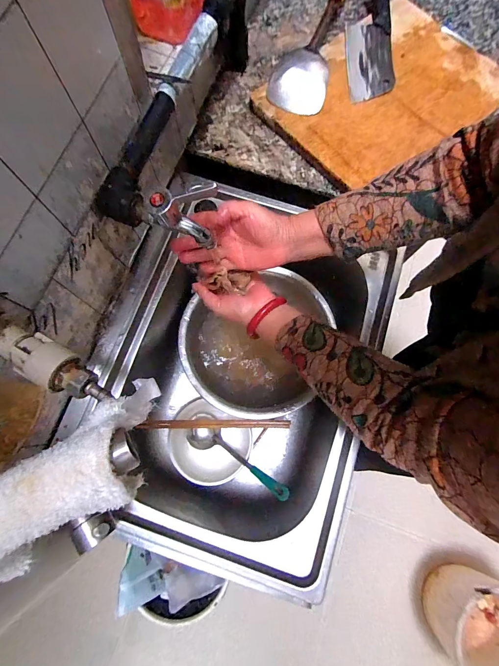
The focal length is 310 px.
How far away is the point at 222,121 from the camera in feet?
1.77

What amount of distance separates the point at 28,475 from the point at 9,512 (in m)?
0.02

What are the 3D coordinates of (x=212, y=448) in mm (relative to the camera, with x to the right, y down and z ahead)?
(-65, 203, 547)

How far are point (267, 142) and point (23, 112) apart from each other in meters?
0.39

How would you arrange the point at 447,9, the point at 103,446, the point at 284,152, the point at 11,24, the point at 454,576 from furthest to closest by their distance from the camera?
the point at 454,576 > the point at 447,9 > the point at 284,152 > the point at 11,24 > the point at 103,446

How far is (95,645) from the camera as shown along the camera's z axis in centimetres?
101.9

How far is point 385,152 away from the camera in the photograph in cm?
50.1

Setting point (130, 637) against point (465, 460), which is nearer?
point (465, 460)

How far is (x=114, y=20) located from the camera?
29.8 centimetres

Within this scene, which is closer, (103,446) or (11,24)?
(103,446)

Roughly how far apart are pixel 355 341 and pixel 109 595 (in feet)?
4.39

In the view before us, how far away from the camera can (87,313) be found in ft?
1.34

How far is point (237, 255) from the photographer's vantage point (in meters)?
0.41

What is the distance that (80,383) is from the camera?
250 millimetres

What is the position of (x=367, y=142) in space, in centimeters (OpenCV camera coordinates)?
(19.3, -31.1, 51.0)

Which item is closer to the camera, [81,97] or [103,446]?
[103,446]

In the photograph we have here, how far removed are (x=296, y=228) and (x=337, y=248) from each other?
56 millimetres

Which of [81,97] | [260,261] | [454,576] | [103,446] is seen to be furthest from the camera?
[454,576]

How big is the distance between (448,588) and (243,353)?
0.99 metres

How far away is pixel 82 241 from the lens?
35.3 cm

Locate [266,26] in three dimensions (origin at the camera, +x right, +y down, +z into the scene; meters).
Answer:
(0.032, -0.581, 0.592)

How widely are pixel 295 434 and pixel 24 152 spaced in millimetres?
530

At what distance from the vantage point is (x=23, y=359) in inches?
9.68
